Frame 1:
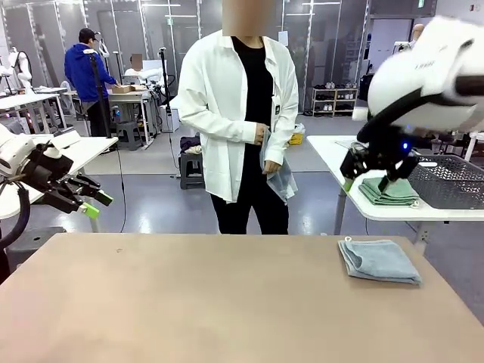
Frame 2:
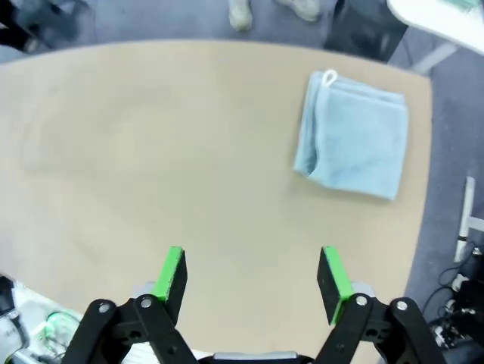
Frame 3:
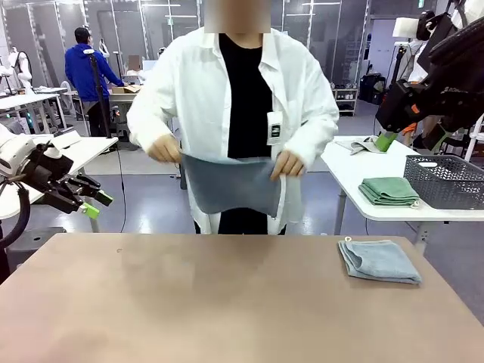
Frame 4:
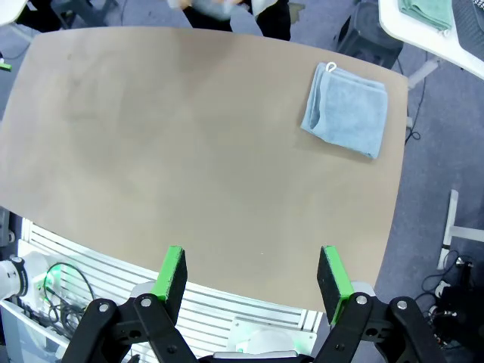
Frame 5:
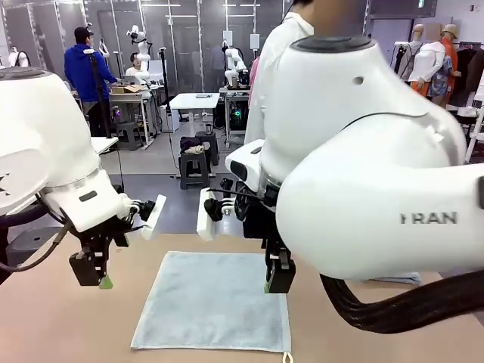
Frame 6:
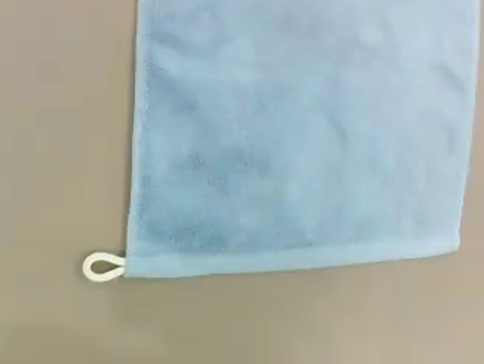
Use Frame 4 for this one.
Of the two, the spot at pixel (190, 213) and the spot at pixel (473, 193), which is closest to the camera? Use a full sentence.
Comparing the spot at pixel (190, 213) with the spot at pixel (473, 193), the nearer to the camera is the spot at pixel (190, 213).
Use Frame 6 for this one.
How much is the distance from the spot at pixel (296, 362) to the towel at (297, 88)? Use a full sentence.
The segment joining the spot at pixel (296, 362) and the towel at (297, 88) has a length of 9.6 in.
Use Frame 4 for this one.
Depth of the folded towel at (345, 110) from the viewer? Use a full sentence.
The folded towel at (345, 110) appears at a camera distance of 21.9 in.
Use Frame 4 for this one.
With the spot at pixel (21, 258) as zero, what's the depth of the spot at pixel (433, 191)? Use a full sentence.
The spot at pixel (433, 191) is farther from the camera than the spot at pixel (21, 258) by 28.9 in.
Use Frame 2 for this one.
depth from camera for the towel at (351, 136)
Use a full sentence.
The distance from the camera to the towel at (351, 136) comes out to 16.3 in.
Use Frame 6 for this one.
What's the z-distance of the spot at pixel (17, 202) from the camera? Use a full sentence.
Measured from the camera, the spot at pixel (17, 202) is 13.6 in away.
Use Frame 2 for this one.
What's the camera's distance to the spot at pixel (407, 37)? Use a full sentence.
The spot at pixel (407, 37) has a depth from the camera of 47.6 in.
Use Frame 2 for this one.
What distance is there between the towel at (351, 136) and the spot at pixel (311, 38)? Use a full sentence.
The direct distance between the towel at (351, 136) and the spot at pixel (311, 38) works out to 44.3 in.
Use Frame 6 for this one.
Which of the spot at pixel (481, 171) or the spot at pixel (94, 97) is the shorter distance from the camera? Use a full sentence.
The spot at pixel (481, 171) and the spot at pixel (94, 97) differ in depth, and the closer of them is the spot at pixel (94, 97).
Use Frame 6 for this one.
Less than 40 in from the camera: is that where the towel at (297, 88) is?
Yep.
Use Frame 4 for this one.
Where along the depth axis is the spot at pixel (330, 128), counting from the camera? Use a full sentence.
From the lens, the spot at pixel (330, 128) is about 21.5 in away.
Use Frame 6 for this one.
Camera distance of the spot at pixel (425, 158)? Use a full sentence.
Relative to the camera, the spot at pixel (425, 158) sits at a depth of 19.2 in.
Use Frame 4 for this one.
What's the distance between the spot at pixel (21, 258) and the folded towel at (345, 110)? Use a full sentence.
As the crow flies, the spot at pixel (21, 258) to the folded towel at (345, 110) is 40.4 in.
